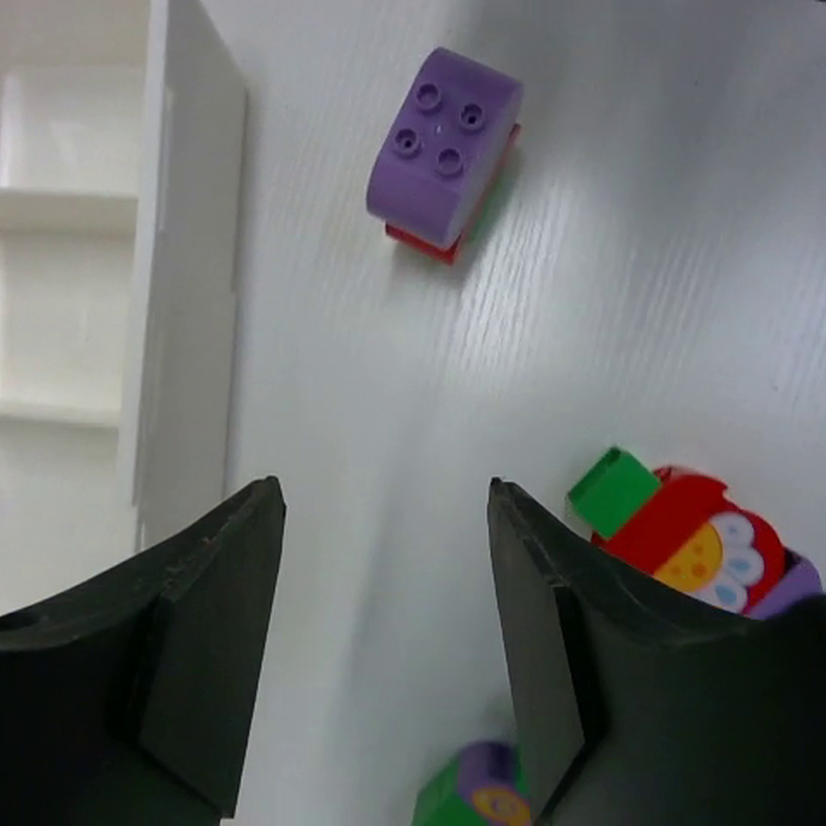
To slide the green brick at (x=618, y=486) away from the centre of the photo, which side of it should you push on, right or left?
left

After a left-right flip of the picture, where would the green brick at (x=618, y=486) sit relative to the purple brick at (x=443, y=147): left or right?
left

Scanning the photo from top to bottom, do you reach the green brick at (x=618, y=486) after the purple brick at (x=443, y=147)?
yes

